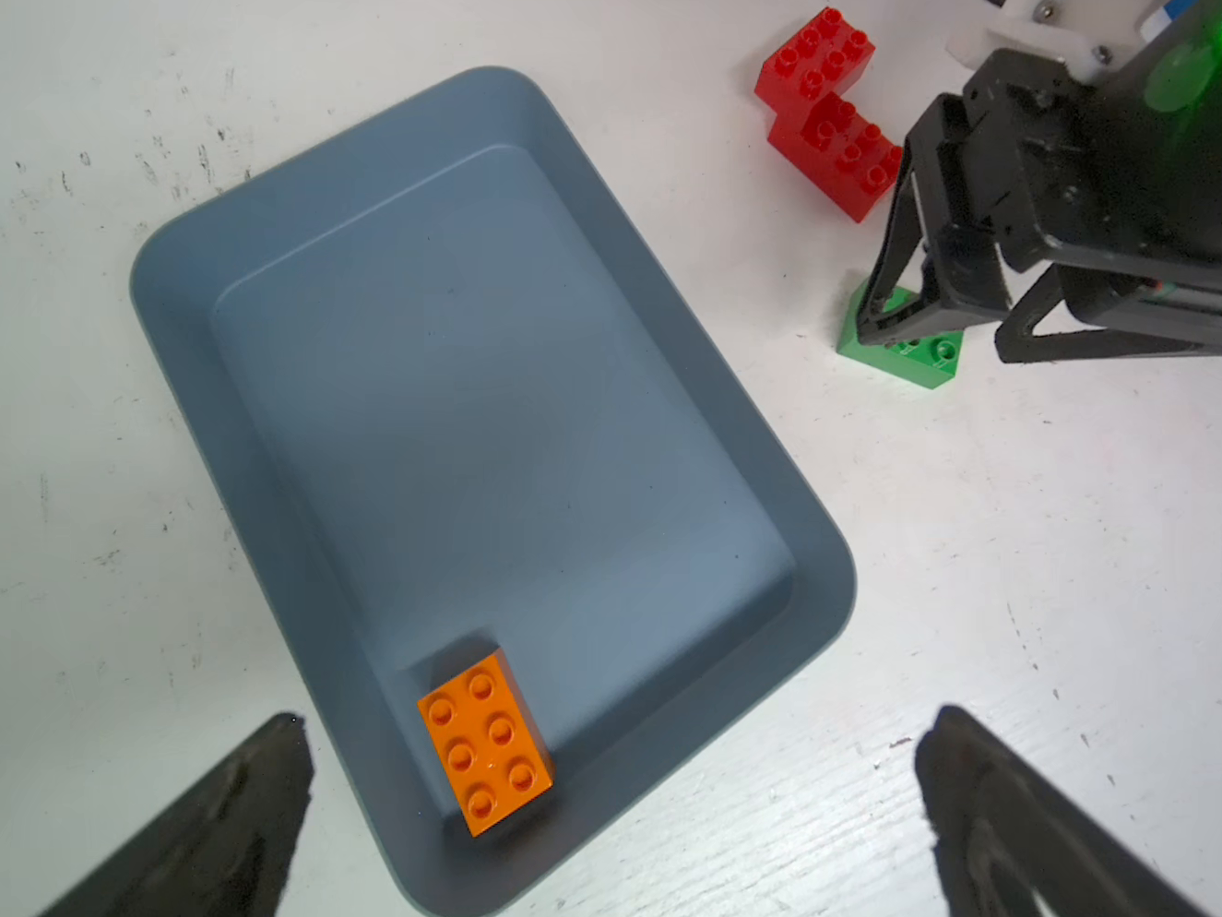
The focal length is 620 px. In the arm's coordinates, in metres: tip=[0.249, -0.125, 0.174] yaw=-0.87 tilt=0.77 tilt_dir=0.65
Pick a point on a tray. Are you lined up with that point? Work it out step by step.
Tray: pixel (177, 304)
Spot straight below the gripper: (601, 651)
Gap right in the image ≈ -0.180 m
Gap up in the image ≈ 0.130 m
Image right, in the arm's axes = (cos(yaw), sin(yaw)) = (cos(-0.87), sin(-0.87)) = (0.645, -0.764)
Image up, in the arm's axes = (-sin(yaw), cos(yaw)) = (0.764, 0.645)
Move = gap right · image right + gap up · image up = -0.180 · (0.645, -0.764) + 0.130 · (0.764, 0.645) = (-0.017, 0.221) m
Goal = tip + move = (0.249, -0.125) + (-0.017, 0.221) = (0.232, 0.096) m
Length of the move = √((-0.017)² + 0.221²) = 0.222 m
Lined up (within 0.02 m)? 0.222 ≥ 0.02, so no
